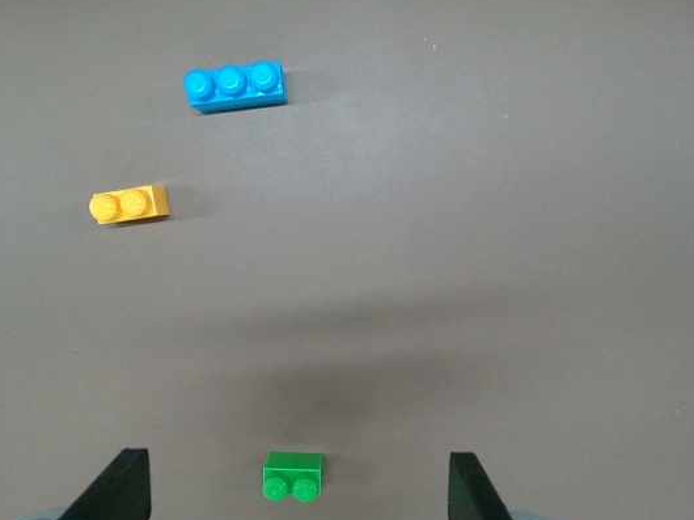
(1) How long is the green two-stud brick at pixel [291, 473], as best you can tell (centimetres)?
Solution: 6.2 centimetres
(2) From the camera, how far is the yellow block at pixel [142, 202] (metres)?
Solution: 0.500 metres
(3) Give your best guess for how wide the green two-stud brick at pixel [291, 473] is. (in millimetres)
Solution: 44 millimetres
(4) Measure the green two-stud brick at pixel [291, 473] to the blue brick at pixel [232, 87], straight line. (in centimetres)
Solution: 39.9 centimetres
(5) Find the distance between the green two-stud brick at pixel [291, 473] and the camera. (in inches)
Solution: 21.3 inches
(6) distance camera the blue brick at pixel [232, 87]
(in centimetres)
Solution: 47.9 centimetres
